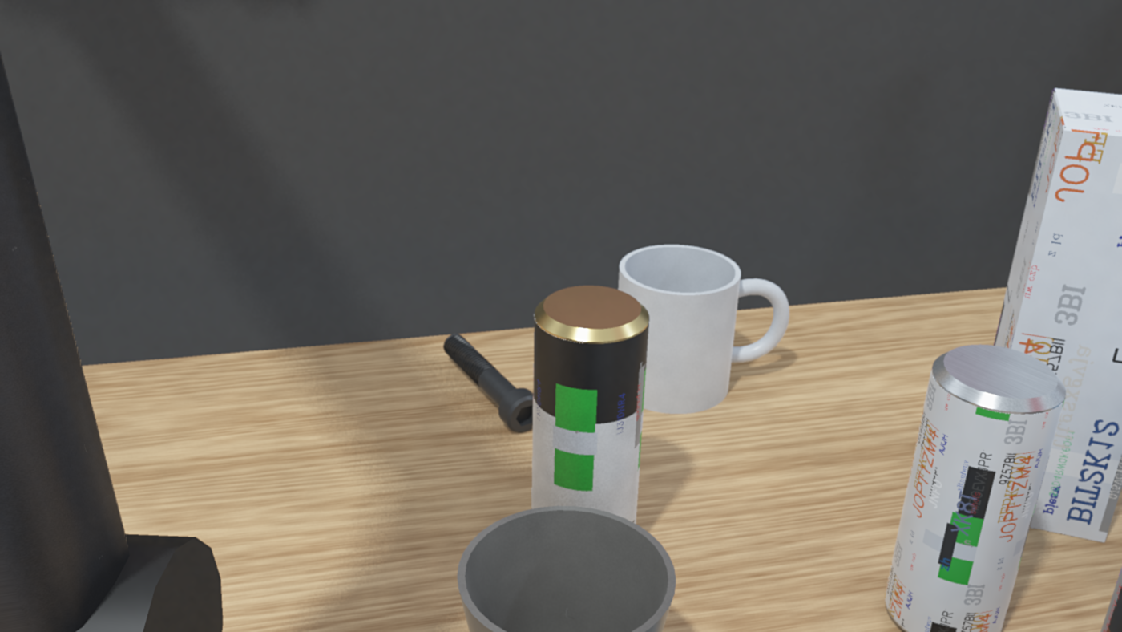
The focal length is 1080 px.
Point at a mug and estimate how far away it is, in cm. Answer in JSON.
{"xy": [694, 323], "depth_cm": 63.8}
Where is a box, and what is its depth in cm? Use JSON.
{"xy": [1075, 305], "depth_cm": 51.5}
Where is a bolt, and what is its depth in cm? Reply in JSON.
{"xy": [493, 384], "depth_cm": 65.7}
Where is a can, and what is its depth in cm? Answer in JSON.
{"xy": [972, 488], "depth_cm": 44.8}
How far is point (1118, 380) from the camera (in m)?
0.523
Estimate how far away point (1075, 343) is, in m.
0.522
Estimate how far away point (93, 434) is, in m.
0.285
